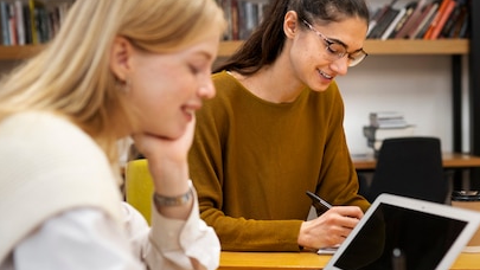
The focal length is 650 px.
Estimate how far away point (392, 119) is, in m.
4.129
